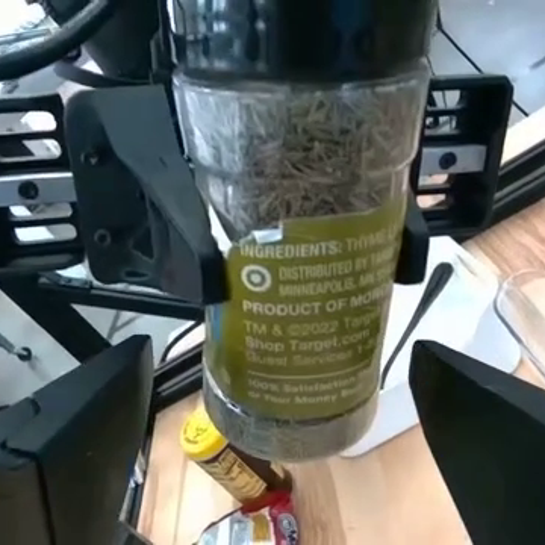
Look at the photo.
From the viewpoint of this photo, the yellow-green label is 9.2 cm away.
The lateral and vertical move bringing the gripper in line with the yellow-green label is 0.0 cm right and 1.4 cm up.
